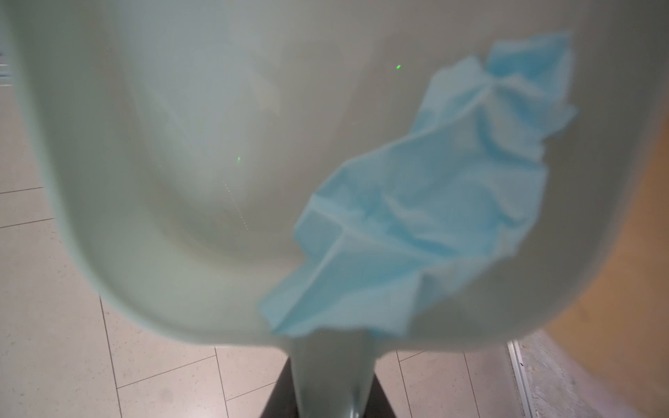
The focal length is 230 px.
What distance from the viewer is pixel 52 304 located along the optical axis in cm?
29.8

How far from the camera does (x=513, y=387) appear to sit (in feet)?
1.24

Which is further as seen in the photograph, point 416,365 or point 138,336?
point 416,365

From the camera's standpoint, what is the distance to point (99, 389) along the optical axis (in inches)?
11.99

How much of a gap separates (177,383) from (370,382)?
365 millimetres

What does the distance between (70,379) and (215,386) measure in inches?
7.08

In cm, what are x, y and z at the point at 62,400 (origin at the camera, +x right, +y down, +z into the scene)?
(-33.4, 21.3, 29.5)

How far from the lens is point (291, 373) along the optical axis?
77 millimetres

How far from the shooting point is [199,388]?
0.32 meters

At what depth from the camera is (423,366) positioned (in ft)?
1.24

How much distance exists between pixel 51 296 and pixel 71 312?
32mm

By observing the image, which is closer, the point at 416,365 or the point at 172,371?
the point at 172,371

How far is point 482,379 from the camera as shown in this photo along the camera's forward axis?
1.305ft

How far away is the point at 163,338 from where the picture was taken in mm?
318

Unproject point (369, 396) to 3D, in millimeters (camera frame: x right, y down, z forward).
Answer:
(14, 51, 73)

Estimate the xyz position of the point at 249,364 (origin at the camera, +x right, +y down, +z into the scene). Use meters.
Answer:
(-0.107, 0.192, 0.334)

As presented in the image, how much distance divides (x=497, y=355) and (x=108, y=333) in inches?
23.46

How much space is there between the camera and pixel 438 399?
0.38 metres

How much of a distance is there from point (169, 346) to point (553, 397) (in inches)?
20.78

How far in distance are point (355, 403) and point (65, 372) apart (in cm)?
43.1
